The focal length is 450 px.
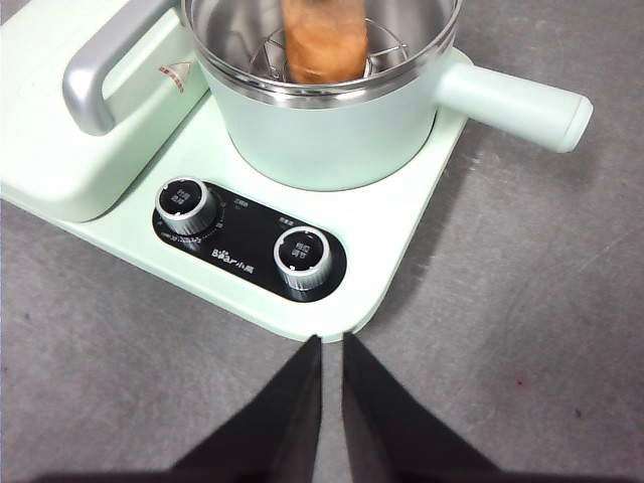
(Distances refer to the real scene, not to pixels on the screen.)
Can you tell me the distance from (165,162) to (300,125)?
125mm

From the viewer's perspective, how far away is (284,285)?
271 millimetres

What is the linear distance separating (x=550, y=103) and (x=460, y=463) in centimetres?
22.5

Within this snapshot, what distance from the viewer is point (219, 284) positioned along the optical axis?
0.908 feet

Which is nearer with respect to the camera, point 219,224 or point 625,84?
point 219,224

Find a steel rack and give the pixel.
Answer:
(387, 51)

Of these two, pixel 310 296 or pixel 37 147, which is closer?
pixel 310 296

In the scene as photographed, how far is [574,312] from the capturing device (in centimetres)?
31.2

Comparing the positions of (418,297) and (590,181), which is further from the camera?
(590,181)

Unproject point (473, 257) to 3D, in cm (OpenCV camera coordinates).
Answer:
(10.6, 1.3, 33.6)

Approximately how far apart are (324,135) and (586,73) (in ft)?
0.971

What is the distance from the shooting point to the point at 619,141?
374mm

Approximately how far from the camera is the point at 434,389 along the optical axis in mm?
296

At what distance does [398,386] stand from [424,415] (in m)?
0.011

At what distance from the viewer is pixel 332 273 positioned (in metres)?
0.274

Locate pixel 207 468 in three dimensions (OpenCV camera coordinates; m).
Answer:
(-0.018, 0.034, 0.067)

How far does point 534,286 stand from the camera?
0.323 m

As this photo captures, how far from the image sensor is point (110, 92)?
0.289 metres
